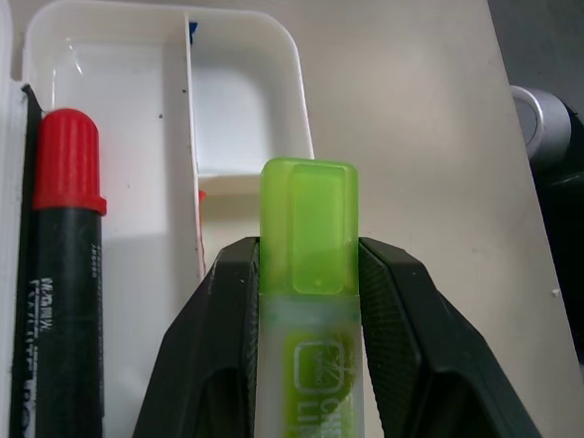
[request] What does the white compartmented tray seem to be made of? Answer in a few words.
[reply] Plastic
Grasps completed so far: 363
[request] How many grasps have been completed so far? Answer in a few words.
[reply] 363 grasps
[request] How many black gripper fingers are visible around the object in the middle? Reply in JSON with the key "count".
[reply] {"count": 2}
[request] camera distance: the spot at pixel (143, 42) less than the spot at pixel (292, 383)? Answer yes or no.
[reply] no
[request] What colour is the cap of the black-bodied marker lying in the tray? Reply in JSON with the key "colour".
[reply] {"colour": "red"}
